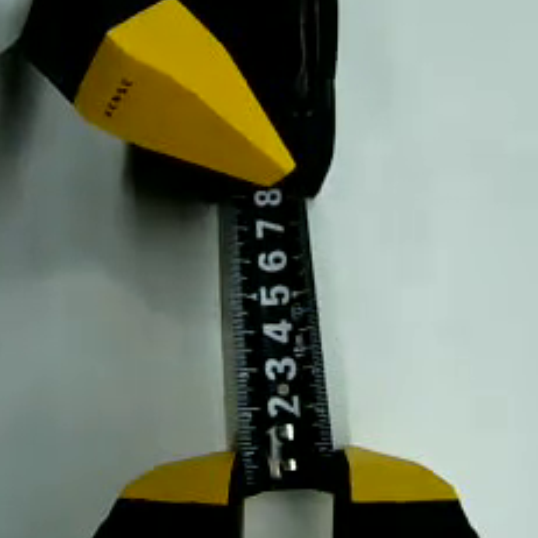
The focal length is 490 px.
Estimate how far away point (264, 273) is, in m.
0.12
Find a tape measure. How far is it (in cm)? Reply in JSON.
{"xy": [271, 317], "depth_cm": 11.9}
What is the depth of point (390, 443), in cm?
12.7
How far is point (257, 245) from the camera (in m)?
0.13
